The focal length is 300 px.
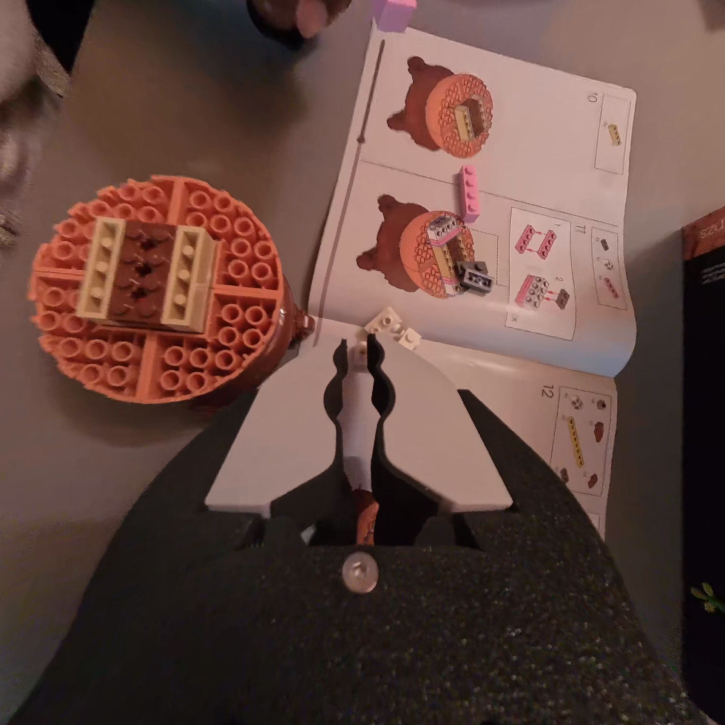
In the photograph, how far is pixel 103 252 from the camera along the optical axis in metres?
0.10

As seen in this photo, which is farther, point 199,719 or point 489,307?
point 489,307

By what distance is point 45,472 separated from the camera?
140 mm

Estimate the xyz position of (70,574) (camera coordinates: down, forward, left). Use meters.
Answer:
(0.094, 0.135, 0.130)

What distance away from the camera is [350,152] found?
0.18 meters

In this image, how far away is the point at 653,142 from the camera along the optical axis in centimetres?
19.9

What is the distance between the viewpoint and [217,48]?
17.8 cm

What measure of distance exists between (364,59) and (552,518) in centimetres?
25.3

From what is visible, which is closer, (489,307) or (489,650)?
(489,650)

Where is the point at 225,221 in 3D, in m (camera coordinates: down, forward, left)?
(-0.051, 0.109, 0.049)

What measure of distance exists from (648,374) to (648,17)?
25.2 centimetres

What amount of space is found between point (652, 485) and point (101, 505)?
11.09 inches

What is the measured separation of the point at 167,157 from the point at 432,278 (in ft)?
0.52

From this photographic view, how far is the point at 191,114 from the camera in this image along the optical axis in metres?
0.17

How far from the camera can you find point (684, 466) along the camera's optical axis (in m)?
0.17

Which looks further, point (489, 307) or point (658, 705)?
point (489, 307)

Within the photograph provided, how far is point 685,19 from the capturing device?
0.705 feet
